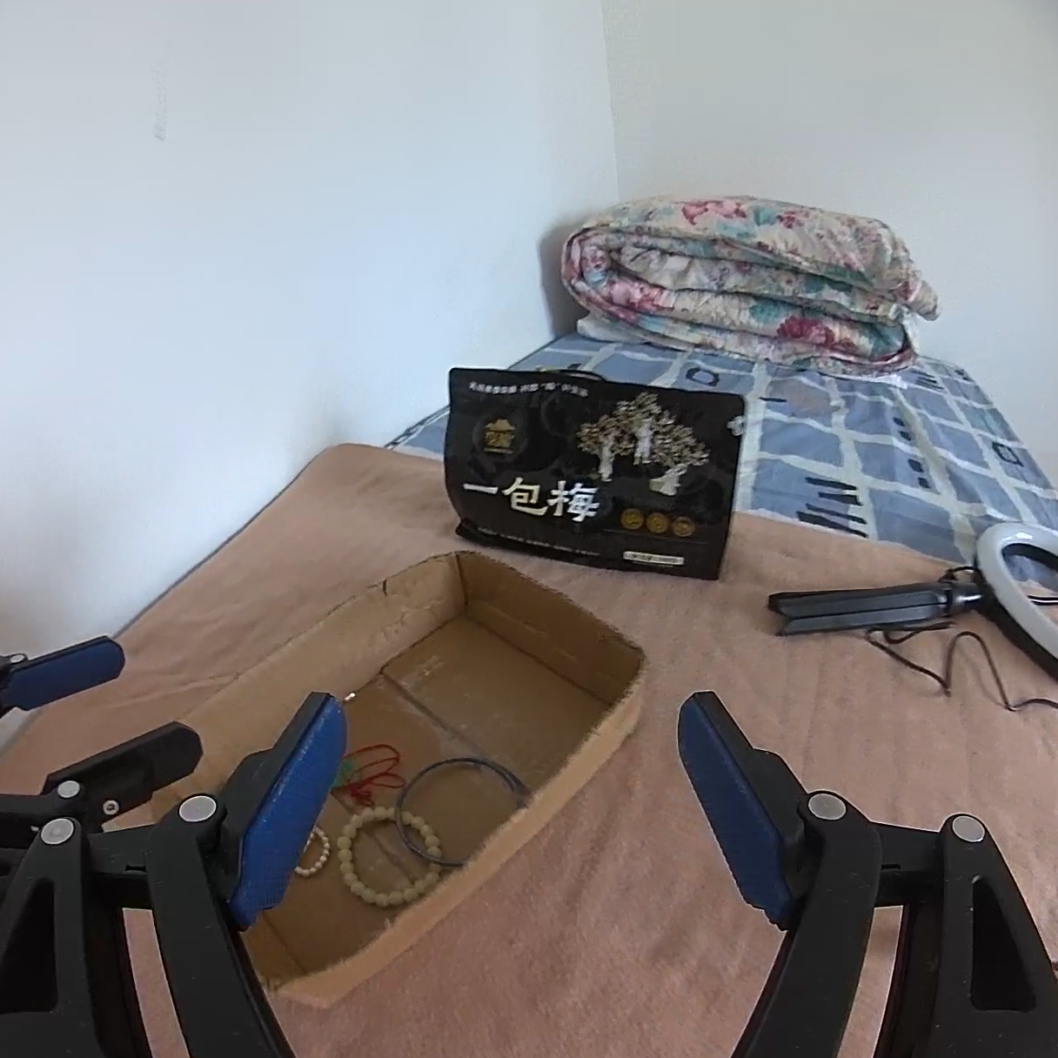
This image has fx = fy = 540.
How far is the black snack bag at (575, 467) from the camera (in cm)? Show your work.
Physical span ≈ 22.9 cm
Edges: (445, 449), (733, 489)
Span in pixels = √((733 - 445)² + (489 - 449)²) = 291 px
Depth = focal length · physical span / span in pixels = 540 · 22.9 / 291 = 42.5 cm
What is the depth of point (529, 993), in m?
0.189
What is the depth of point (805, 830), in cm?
6.6
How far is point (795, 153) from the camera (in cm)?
92.7
